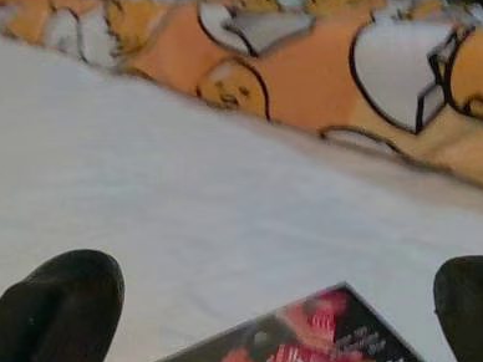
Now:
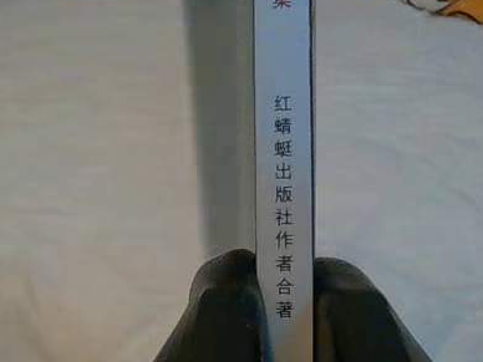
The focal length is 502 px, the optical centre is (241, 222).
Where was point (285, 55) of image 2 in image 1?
moved
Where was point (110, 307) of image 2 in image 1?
out of view
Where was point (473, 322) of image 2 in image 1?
out of view
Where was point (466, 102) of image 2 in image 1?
[100, 239]
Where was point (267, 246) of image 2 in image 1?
moved
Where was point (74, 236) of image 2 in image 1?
out of view
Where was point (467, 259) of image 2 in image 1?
out of view
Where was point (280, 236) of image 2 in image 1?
moved
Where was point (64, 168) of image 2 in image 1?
out of view
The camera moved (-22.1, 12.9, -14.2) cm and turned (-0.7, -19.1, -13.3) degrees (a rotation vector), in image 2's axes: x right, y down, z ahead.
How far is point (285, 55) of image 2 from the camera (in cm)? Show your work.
Same point in image 1: it moved, so can't triangulate
Depth ≈ 7.4 cm
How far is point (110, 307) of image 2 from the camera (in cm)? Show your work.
Same point in image 1: out of view, so can't triangulate
Depth ≈ 32.4 cm
